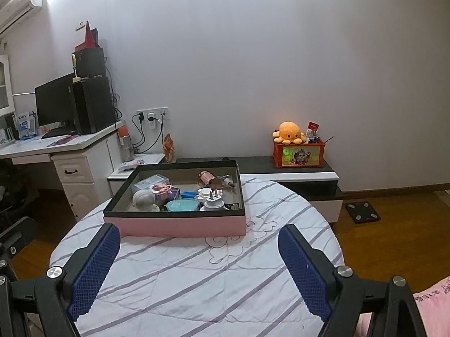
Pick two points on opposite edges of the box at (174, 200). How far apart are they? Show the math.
Actual span ≈ 30.7 cm
Edges: (108, 203), (242, 197)
Apparent span = sqrt((242 - 108)^2 + (203 - 197)^2) = 134 px
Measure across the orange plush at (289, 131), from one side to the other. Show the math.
Actual span ≈ 13.9 cm
Edges: (289, 121), (289, 144)
Apparent span = 144 - 121 = 23 px
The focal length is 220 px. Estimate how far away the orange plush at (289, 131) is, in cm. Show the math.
Depth = focal length * actual span / apparent span = 220 * 13.9 / 23 = 133.0 cm
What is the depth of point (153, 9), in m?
1.253
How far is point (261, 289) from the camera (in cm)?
27.9
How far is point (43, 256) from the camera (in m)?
1.272
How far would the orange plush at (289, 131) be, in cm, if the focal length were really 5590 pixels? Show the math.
Depth = focal length * actual span / apparent span = 5590 * 13.9 / 23 = 3378.3 cm
